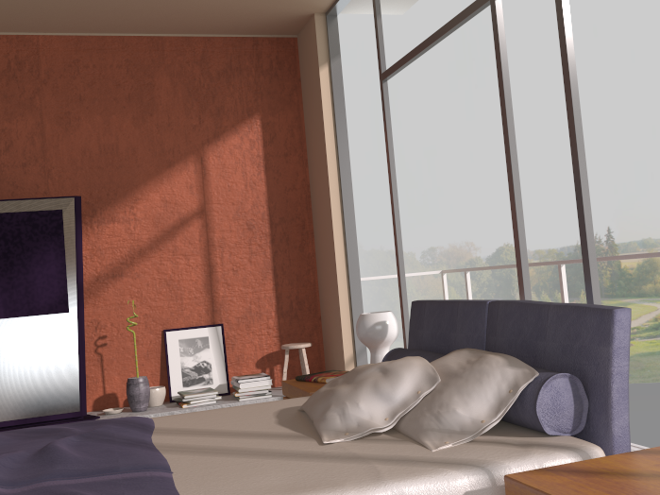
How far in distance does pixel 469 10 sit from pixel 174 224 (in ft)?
10.8

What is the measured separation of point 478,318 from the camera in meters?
3.33

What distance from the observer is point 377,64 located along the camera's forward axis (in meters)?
24.3

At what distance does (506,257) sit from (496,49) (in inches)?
763

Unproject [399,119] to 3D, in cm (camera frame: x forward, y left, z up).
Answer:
(2404, -202, 370)

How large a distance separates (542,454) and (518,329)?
29.8 inches

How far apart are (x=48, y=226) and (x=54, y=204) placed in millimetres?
160

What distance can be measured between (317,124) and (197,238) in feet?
4.30

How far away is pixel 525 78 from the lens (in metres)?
22.6

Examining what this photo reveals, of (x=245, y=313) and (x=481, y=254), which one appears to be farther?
(x=481, y=254)

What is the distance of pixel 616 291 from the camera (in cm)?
2163

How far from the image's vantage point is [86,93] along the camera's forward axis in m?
6.55

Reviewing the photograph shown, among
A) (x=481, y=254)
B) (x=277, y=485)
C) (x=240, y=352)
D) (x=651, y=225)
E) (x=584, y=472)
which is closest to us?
(x=584, y=472)

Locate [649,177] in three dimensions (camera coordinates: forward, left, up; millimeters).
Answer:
(21273, -8294, 1825)

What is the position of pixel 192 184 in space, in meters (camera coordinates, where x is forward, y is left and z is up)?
(6.72, 1.09, 0.50)

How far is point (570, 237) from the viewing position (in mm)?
22093

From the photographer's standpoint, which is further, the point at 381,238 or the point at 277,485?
the point at 381,238

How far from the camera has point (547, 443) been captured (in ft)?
7.90

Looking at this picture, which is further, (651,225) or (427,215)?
(427,215)

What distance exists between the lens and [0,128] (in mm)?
6368

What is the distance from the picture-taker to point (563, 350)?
2695mm

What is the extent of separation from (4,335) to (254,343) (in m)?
1.86

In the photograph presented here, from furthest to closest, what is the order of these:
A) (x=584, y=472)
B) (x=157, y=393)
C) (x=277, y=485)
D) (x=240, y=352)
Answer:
(x=240, y=352), (x=157, y=393), (x=277, y=485), (x=584, y=472)
